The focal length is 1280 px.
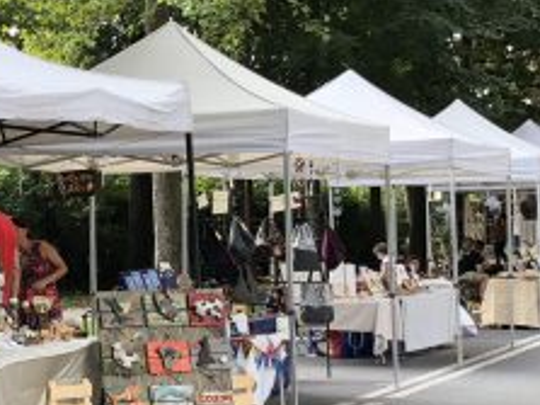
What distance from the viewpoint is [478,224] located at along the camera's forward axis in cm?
3529

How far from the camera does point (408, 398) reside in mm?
12314

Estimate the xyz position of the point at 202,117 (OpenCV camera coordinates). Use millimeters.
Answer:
(-536, -670, 10153)

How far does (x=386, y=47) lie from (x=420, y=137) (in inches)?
286

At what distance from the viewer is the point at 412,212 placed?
2571cm

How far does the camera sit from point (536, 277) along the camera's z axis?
65.2 ft

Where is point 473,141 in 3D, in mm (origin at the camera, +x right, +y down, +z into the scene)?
(2415, -728, 15983)

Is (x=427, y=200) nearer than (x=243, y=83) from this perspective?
No

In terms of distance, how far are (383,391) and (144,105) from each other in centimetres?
552

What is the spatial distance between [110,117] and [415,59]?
1412cm

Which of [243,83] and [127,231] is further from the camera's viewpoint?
[127,231]

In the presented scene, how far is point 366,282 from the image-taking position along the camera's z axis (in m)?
15.3

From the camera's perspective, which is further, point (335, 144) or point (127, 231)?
point (127, 231)

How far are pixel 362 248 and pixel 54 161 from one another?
16.9 meters

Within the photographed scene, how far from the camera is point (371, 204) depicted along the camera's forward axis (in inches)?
1219

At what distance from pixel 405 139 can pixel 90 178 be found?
3.43 m

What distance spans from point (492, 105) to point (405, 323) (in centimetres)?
1042

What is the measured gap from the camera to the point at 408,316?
14777mm

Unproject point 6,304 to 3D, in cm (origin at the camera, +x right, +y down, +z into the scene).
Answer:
(-186, 72, 889)

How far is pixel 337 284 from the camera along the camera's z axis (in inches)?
591

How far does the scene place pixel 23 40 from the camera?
18.9 m
